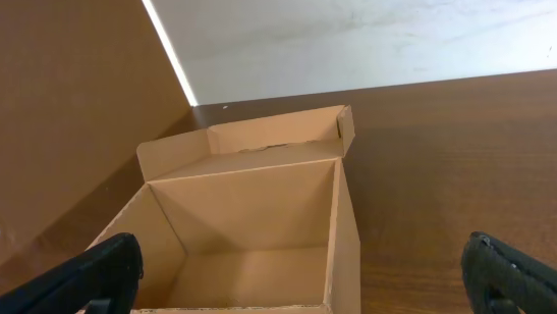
Project the fingertip-to-box @ [237, 216] vector onto the approach axis: how long is it? A rough figure will do.
=> 18 centimetres more.
How far do I need to slide sideways to line up with the box @ [237, 216]? A rough figure will do.
=> Roughly 7 centimetres to the left.
